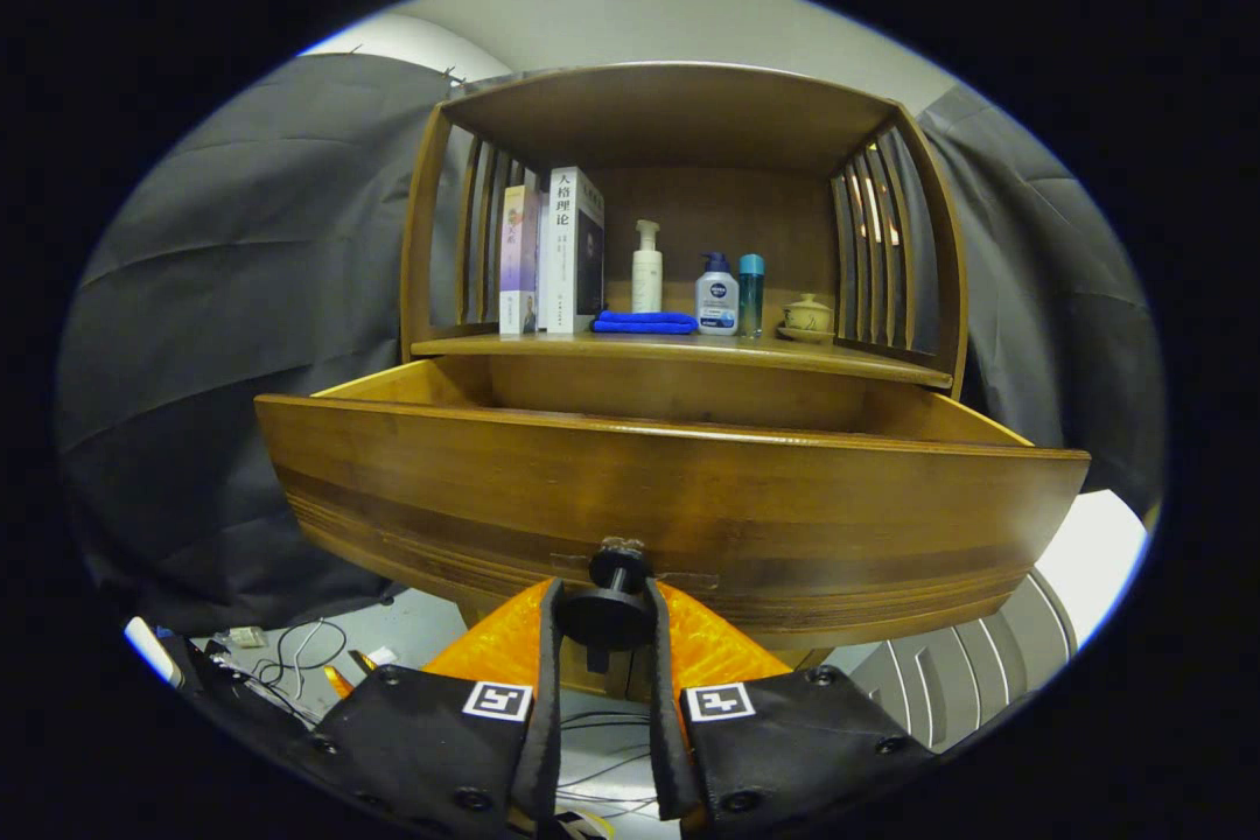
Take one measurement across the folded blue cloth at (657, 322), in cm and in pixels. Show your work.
Real span ≈ 13.3 cm
Opposite edges: (594, 321), (697, 323)
Span in the image = sqrt((697 - 594)^2 + (323 - 321)^2) = 103 px
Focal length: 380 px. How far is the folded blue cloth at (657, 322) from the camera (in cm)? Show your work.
Depth = focal length * real span / span in the image = 380 * 13.3 / 103 = 49.1 cm
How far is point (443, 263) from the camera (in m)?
0.781
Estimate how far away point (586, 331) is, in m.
0.473
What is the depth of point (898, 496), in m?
0.126
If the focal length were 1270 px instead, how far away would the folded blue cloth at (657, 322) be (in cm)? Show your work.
Depth = focal length * real span / span in the image = 1270 * 13.3 / 103 = 164.0 cm
